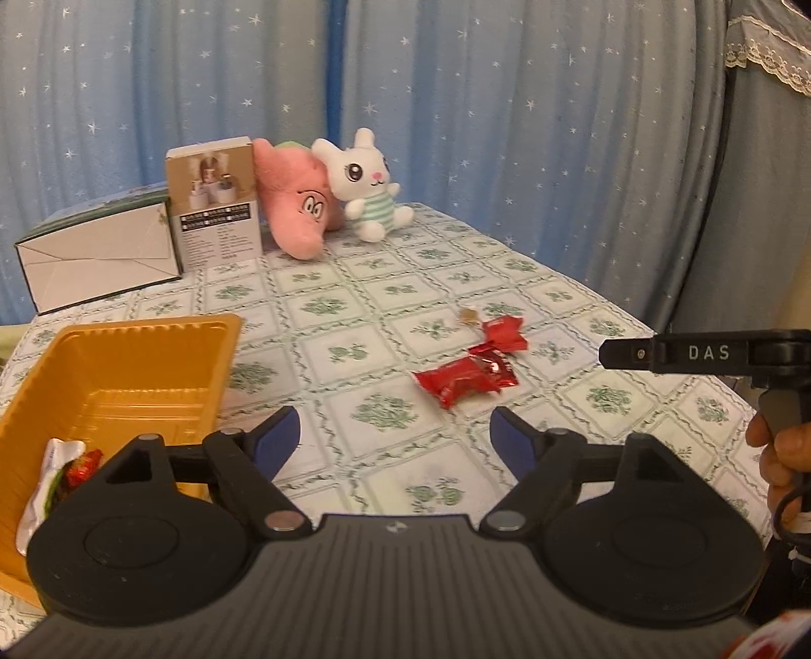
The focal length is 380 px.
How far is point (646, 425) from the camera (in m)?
0.291
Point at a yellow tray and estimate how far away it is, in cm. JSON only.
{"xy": [105, 383], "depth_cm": 29.9}
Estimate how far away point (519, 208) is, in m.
0.946
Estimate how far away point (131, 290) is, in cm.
47.0
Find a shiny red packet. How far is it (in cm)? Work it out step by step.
Position in the image: (502, 335)
Opposite edges: (486, 338), (519, 331)
Apparent span = sqrt((519 - 486)^2 + (338 - 331)^2) = 34 px
Real span ≈ 3.5 cm
Depth = focal length * real span / apparent span = 380 * 3.5 / 34 = 39.1 cm
